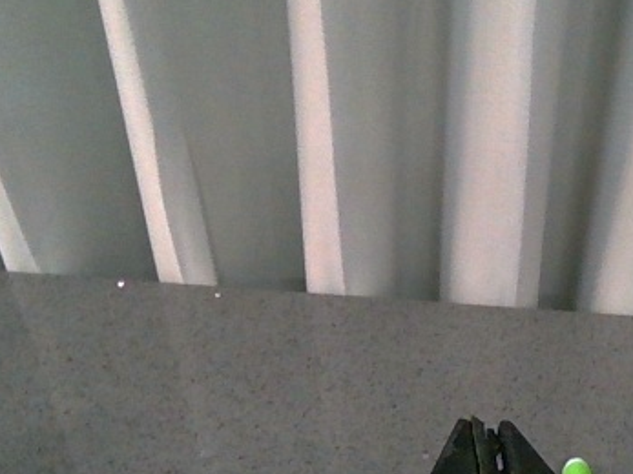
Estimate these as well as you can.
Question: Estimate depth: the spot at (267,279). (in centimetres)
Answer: 62.9 cm

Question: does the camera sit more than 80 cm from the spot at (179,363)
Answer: nope

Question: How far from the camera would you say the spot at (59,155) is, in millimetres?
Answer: 597 mm

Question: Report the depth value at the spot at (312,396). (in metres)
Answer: 0.475 m

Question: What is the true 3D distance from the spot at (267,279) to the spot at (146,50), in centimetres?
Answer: 21.5 cm

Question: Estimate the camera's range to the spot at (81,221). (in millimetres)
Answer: 632 mm

